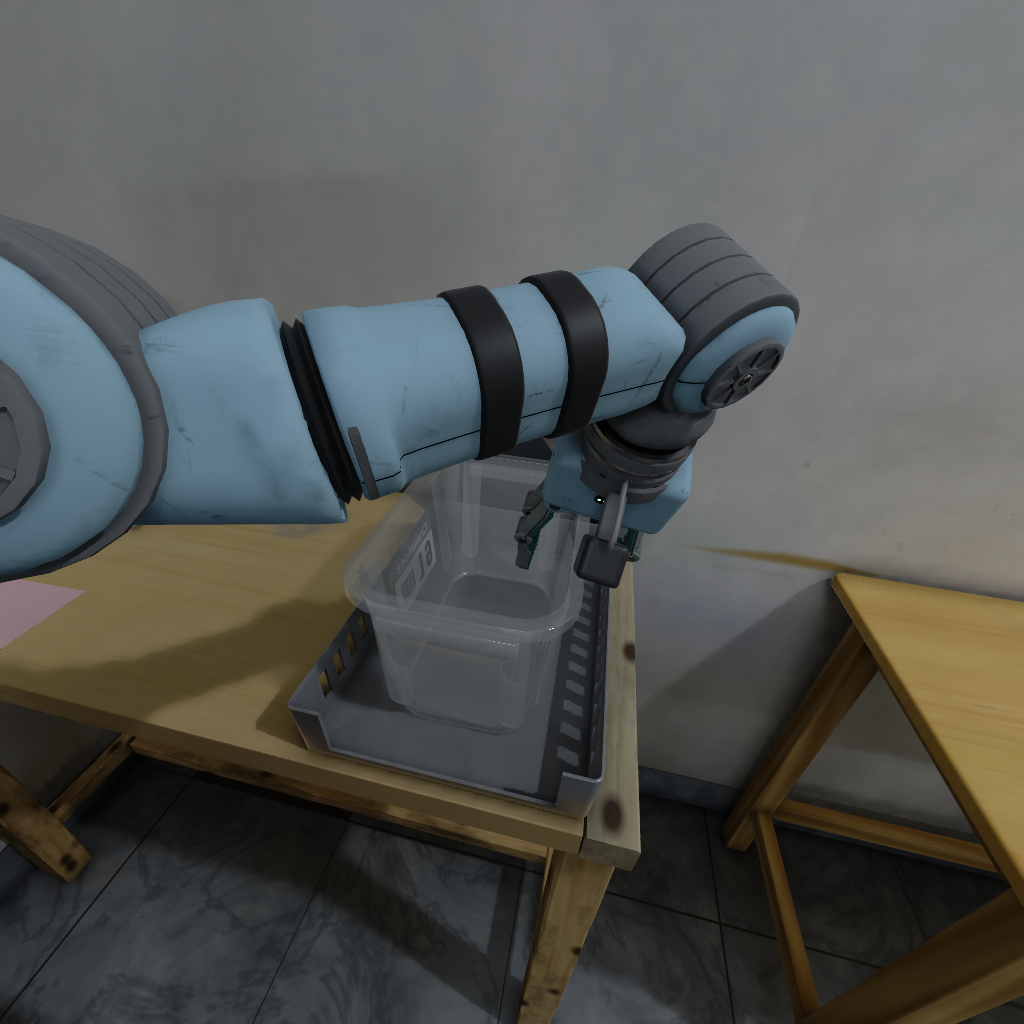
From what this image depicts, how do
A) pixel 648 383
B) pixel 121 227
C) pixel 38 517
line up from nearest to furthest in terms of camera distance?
pixel 38 517, pixel 648 383, pixel 121 227

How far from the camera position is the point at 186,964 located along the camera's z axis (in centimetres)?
80.6

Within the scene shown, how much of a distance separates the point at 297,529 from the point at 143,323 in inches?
23.76

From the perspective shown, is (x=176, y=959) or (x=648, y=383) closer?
(x=648, y=383)

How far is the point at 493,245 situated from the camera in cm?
56.4

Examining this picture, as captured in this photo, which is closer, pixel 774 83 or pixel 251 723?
pixel 251 723

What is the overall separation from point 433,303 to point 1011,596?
3.049ft

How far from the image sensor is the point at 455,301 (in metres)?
0.146

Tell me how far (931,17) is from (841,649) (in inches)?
29.06

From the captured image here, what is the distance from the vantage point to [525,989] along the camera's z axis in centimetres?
62.9

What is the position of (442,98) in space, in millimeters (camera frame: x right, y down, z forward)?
(-77, -459, 500)

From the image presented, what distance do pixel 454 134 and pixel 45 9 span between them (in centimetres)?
51.5

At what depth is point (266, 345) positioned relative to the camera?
0.395ft

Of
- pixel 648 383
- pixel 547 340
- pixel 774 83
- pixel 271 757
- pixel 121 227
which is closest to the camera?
pixel 547 340

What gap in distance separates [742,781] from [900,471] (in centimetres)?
76.5

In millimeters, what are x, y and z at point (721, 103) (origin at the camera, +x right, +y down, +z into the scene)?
(212, -414, 457)

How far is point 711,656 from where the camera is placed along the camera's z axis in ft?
2.735

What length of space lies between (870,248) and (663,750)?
966mm

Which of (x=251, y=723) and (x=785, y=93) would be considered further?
(x=785, y=93)

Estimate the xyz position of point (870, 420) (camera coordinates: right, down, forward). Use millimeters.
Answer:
(459, -117, 577)

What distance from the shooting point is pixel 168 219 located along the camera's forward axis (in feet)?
2.069

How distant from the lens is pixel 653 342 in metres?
0.163

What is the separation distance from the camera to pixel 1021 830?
387 mm
